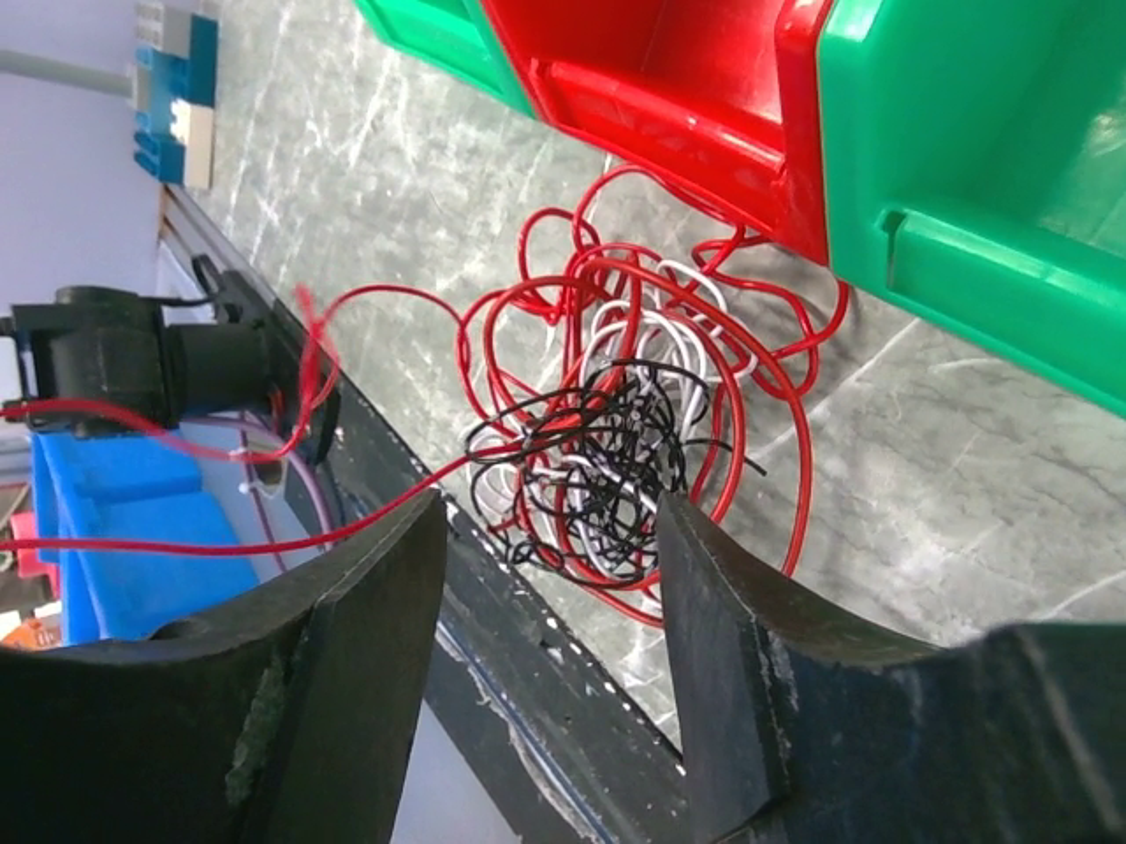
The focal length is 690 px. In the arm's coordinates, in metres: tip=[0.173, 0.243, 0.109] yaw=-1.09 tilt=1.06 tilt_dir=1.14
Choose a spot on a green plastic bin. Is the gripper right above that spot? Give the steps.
Green plastic bin: at (975, 115)
Going straight down, the gripper lands at: (791, 456)
Error right in the picture ≈ 0.056 m
Error up in the picture ≈ 0.083 m
Picture right, in the arm's axes = (cos(yaw), sin(yaw)) = (cos(-1.09), sin(-1.09)) = (0.462, -0.887)
Picture up, in the arm's axes = (-sin(yaw), cos(yaw)) = (0.887, 0.462)
Move = error right × picture right + error up × picture up = 0.056 × (0.462, -0.887) + 0.083 × (0.887, 0.462) = (0.099, -0.011) m
Target = tip + move = (0.173, 0.243) + (0.099, -0.011) = (0.272, 0.232) m
Distance to move = √(0.099² + (-0.011)²) = 0.100 m
Lined up (within 0.02 m)? 0.100 ≥ 0.02, so no
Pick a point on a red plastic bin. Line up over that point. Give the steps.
Red plastic bin: at (588, 53)
Going straight down, the gripper lands at: (791, 456)
Error right in the picture ≈ -0.058 m
Error up in the picture ≈ 0.126 m
Picture right, in the arm's axes = (cos(yaw), sin(yaw)) = (cos(-1.09), sin(-1.09)) = (0.462, -0.887)
Picture up, in the arm's axes = (-sin(yaw), cos(yaw)) = (0.887, 0.462)
Move = error right × picture right + error up × picture up = -0.058 × (0.462, -0.887) + 0.126 × (0.887, 0.462) = (0.085, 0.110) m
Target = tip + move = (0.173, 0.243) + (0.085, 0.110) = (0.258, 0.353) m
Distance to move = √(0.085² + 0.110²) = 0.139 m
Lined up to begin with (within 0.02 m)? 0.139 ≥ 0.02, so no
